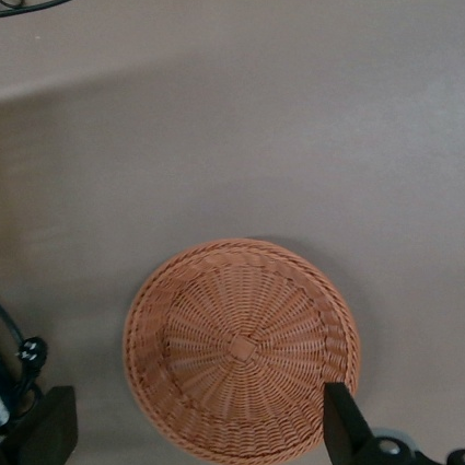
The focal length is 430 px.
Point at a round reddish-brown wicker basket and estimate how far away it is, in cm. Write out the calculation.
Position in the image: (240, 332)
Opposite edges: (177, 443), (302, 259)
Apparent span = √((302 − 177)² + (443 − 259)²) = 222 px
Actual span ≈ 28.7 cm
Distance from the camera = focal length × actual span / apparent span = 430 × 28.7 / 222 = 55.6 cm
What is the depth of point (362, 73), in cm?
51.4
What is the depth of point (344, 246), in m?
0.545
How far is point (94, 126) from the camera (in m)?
0.554
